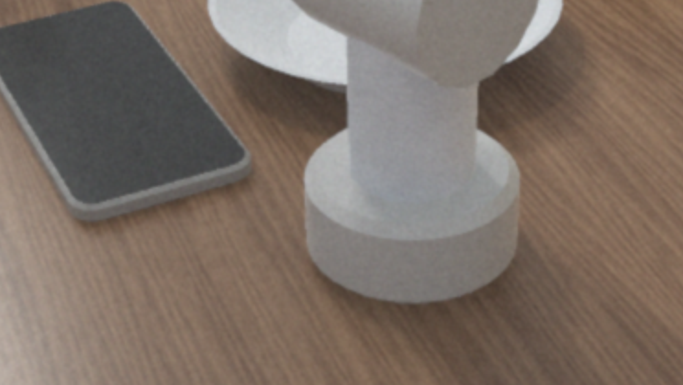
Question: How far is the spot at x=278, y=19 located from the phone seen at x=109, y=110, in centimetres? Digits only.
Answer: 10.3

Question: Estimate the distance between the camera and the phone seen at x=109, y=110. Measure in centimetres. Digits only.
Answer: 66.8

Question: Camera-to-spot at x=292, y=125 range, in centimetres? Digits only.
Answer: 67.1

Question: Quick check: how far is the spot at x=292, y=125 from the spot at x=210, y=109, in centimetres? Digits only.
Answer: 3.5

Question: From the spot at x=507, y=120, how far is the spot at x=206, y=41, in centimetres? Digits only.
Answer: 14.7

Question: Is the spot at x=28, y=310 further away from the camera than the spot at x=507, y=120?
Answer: no

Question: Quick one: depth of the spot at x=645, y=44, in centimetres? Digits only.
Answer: 71.9

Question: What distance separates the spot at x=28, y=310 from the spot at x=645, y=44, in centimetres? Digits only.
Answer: 30.4

